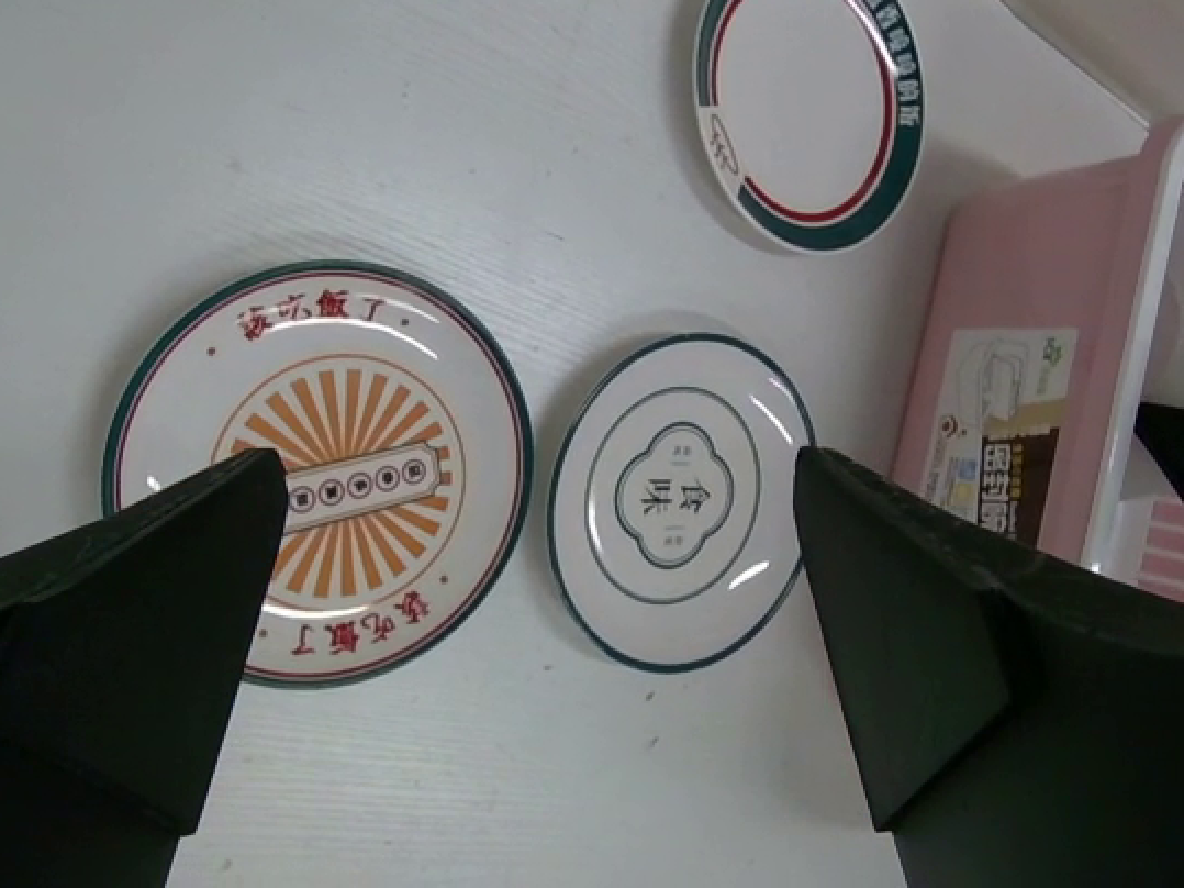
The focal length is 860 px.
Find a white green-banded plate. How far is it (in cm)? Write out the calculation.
Pixel: (675, 541)
Edge pixels: (662, 671), (692, 334)
Apparent size = sqrt((692 - 662)**2 + (671 - 334)**2) = 338 px
Real size ~ 18.3 cm
Distance = focal length * real size / apparent size = 860 * 18.3 / 338 = 46.6 cm
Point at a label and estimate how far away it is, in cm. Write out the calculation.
Pixel: (1002, 405)
Edge pixels: (937, 415), (1058, 438)
Apparent size = sqrt((1058 - 937)**2 + (438 - 415)**2) = 123 px
Real size ~ 7.3 cm
Distance = focal length * real size / apparent size = 860 * 7.3 / 123 = 51.0 cm
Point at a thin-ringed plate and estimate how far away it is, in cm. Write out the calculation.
Pixel: (343, 365)
Edge pixels: (199, 306), (465, 616)
Apparent size = sqrt((465 - 199)**2 + (616 - 306)**2) = 408 px
Real size ~ 17.8 cm
Distance = focal length * real size / apparent size = 860 * 17.8 / 408 = 37.5 cm
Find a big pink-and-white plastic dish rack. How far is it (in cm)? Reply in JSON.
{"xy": [1099, 289], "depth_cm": 44.8}
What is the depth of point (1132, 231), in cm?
42.9
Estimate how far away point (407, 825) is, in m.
0.40
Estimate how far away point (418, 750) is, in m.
0.40
